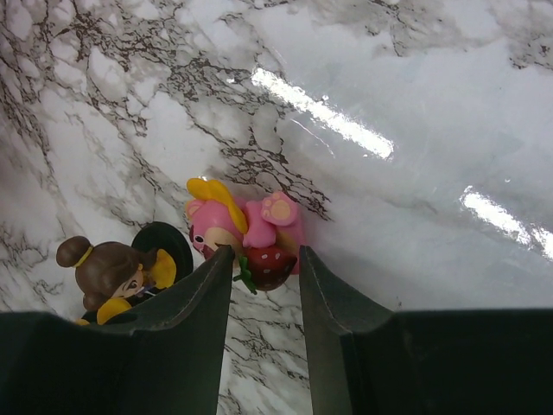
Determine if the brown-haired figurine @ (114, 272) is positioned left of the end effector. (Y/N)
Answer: Y
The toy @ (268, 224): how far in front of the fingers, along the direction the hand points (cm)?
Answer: Roughly 0.8 cm ahead of the tips.
